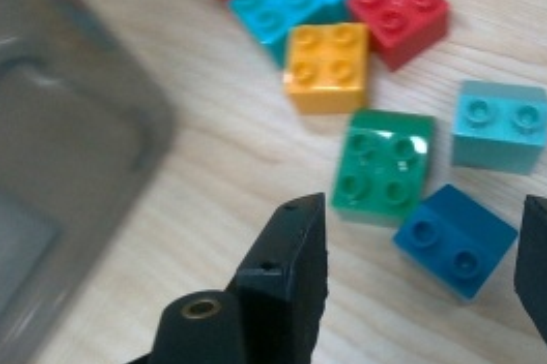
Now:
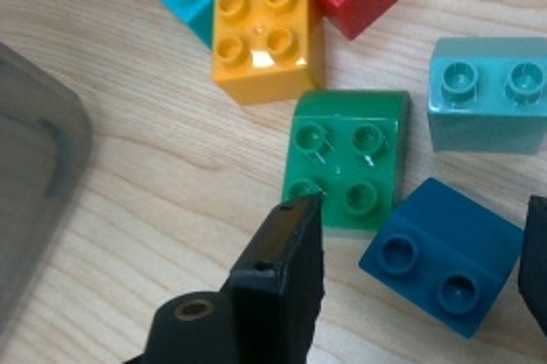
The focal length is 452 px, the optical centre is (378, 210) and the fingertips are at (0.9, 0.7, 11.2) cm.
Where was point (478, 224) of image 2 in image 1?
[482, 220]
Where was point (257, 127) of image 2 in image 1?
[311, 132]
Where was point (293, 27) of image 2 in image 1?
[352, 59]
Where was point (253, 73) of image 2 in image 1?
[318, 90]
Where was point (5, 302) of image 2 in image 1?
[87, 253]
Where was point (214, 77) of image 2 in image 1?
[287, 90]
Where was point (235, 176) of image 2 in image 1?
[289, 169]
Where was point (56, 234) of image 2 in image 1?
[136, 203]
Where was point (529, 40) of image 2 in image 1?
[532, 88]
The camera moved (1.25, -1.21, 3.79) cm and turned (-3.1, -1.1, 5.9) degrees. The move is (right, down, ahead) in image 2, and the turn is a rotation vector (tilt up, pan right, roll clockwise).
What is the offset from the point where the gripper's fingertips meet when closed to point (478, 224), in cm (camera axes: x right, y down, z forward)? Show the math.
Match in image 1: (482, 220)
Lens distortion: small
Without the rotation = (482, 220) rotated by (3.1, 1.1, -5.9) degrees = (490, 184)
Disparity in y = 184 - 224 = -40 px
Pixels from centre = 184 - 210 = -26 px
Depth = (focal length * move down - pixels from centre * move ahead) / disparity = (452 * (-1.21) - (-26) * 3.79) / (-40) = (-546.92 - (-98.54)) / (-40) = -448.38 / (-40) = 11.2 cm
Right of the camera = (x - centre x) * depth / focal length = (478 - 378) * 11.2 / 452 = 2.5 cm
Down from the camera = (y - centre y) * depth / focal length = (224 - 210) * 11.2 / 452 = 0.3 cm
Offset = (right, down, depth) - fingertips = (2.5, 0.3, 11.2) - (0.9, 0.7, 11.2) = (1.6, -0.4, 0.0) cm
If I closed now, would that point be between the fingertips? yes
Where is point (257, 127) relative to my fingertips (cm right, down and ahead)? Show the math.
Match in image 1: (311, 132)
Lens distortion: small
Without the rotation = (311, 132) rotated by (3.1, 1.1, -5.9) degrees = (310, 114)
Disparity in x = 310 - 257 = 53 px
Pixels from centre = 310 - 378 = -68 px
Depth = (focal length * move right - pixels from centre * move ahead) / disparity = (452 * 1.25 - (-68) * 3.79) / 53 = (565 - (-257.72)) / 53 = 822.72 / 53 = 15.5 cm
Right of the camera = (x - centre x) * depth / focal length = (257 - 378) * 15.5 / 452 = -4.1 cm
Down from the camera = (y - centre y) * depth / focal length = (127 - 210) * 15.5 / 452 = -2.8 cm
Offset = (right, down, depth) - fingertips = (-4.1, -2.8, 15.5) - (0.9, 0.7, 11.2) = (-5.0, -3.5, 4.3) cm
If I closed now, would that point be between the fingertips? no
